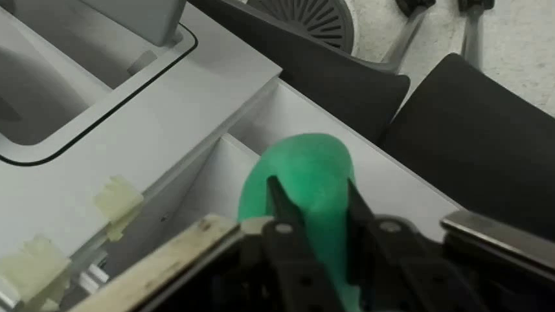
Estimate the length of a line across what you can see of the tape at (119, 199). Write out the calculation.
Actual size ≈ 2.1 cm
Edges: (98, 193), (131, 221)
Size in the image = sqrt((131 - 98)^2 + (221 - 193)^2) = 43 px
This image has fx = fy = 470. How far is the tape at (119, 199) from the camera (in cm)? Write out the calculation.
Distance = focal length * actual size / size in the image = 470 * 2.1 / 43 = 23.0 cm
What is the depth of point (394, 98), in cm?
46.4
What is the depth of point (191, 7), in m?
0.41
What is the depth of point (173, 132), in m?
0.29
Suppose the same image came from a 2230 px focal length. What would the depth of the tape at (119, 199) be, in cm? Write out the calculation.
Distance = focal length * actual size / size in the image = 2230 * 2.1 / 43 = 108.9 cm
